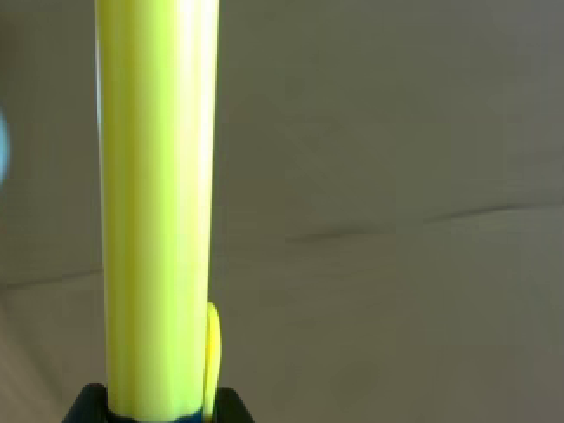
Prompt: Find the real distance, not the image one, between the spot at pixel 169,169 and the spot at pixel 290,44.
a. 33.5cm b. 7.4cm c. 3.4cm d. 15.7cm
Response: d

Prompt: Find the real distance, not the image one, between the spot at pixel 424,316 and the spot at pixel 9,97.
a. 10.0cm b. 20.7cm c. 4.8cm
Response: b

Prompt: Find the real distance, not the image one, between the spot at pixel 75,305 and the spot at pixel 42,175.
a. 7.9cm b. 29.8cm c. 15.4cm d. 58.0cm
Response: a

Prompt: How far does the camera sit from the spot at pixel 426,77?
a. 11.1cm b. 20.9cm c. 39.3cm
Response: b

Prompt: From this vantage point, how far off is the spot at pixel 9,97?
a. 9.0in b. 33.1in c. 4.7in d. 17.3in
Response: a

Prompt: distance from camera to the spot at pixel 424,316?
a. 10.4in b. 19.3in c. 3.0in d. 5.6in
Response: a

